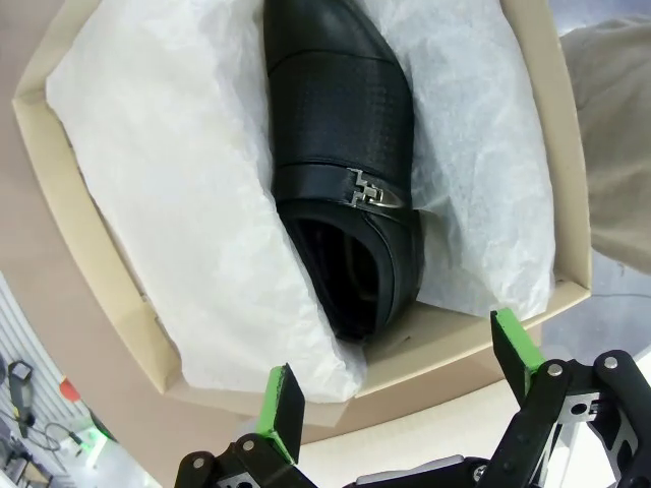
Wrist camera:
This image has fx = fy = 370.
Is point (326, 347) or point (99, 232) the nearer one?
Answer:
point (326, 347)
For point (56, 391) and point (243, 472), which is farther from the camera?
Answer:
point (56, 391)
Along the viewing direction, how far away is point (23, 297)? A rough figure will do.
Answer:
14 inches
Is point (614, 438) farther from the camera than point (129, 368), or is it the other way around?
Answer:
point (129, 368)
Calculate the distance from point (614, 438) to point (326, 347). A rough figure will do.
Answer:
7 inches
